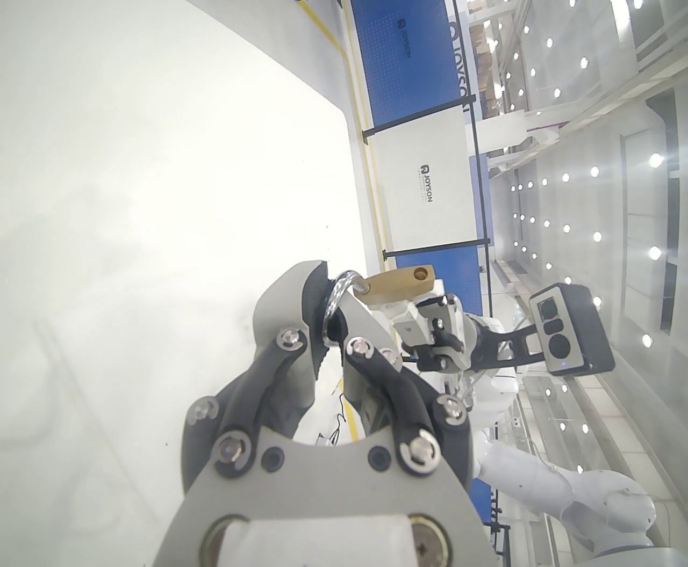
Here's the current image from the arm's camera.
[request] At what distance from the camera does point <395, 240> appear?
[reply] 326.1 centimeters
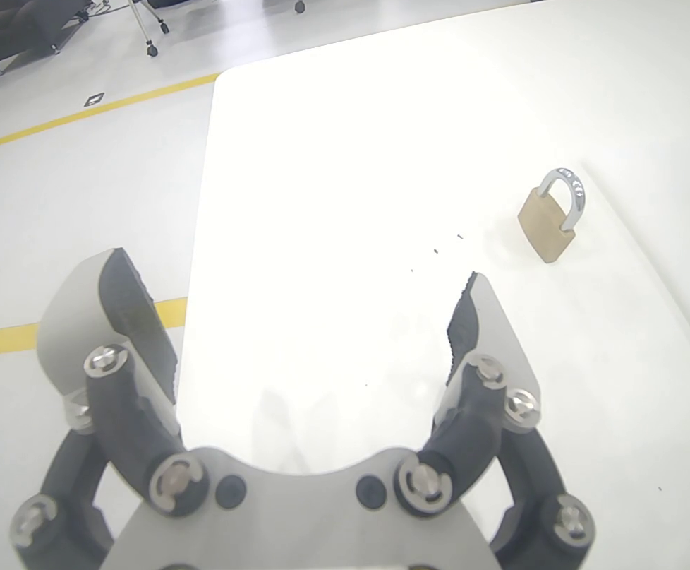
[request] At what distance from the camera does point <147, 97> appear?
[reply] 176.2 centimeters
